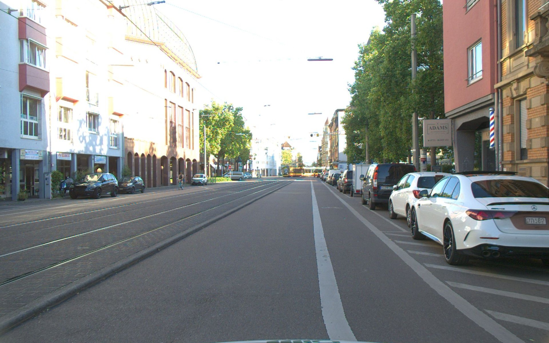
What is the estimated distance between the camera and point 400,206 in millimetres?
14269

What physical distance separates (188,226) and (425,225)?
19.8ft

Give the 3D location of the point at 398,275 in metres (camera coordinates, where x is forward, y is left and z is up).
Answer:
(6.75, -1.74, -1.49)

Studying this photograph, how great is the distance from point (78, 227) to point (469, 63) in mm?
16445

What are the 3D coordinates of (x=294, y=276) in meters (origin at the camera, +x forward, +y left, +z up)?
(6.82, -0.24, -1.51)

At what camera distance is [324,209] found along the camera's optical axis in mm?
18530

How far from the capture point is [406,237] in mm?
10692

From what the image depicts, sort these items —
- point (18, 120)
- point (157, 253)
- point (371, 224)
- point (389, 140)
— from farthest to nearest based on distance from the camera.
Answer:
point (389, 140)
point (18, 120)
point (371, 224)
point (157, 253)

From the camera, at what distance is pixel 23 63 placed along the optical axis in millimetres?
28400

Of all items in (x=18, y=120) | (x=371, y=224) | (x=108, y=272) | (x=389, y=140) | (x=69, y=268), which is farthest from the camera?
(x=389, y=140)

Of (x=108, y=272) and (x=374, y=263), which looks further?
(x=374, y=263)

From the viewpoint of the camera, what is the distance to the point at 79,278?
635 centimetres

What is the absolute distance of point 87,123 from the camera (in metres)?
36.8

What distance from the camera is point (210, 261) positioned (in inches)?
312

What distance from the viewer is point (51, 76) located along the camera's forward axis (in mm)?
31623

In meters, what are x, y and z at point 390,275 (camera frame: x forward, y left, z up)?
(6.87, -1.66, -1.51)

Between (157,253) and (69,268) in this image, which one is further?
(157,253)

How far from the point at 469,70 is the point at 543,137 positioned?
6585 mm

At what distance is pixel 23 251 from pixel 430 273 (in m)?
7.48

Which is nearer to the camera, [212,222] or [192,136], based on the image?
[212,222]

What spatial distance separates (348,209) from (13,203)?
2024 centimetres

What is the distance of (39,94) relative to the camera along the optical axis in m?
30.4

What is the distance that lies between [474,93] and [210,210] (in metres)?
11.6
